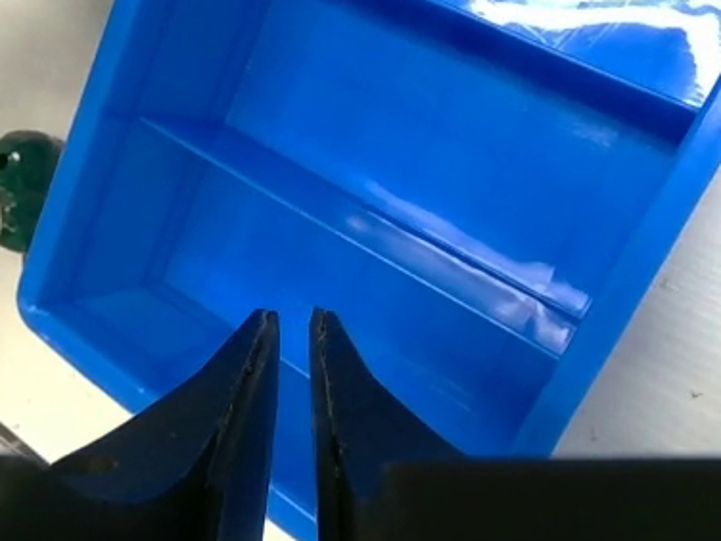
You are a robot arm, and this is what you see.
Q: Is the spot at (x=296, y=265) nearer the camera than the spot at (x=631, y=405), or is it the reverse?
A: The spot at (x=631, y=405)
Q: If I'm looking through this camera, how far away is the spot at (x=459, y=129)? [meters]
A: 0.295 meters
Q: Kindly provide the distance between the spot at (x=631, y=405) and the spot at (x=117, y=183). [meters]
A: 0.214 meters
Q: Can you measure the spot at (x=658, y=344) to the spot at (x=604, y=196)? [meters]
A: 0.057 meters
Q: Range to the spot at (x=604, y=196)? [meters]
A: 0.276 meters
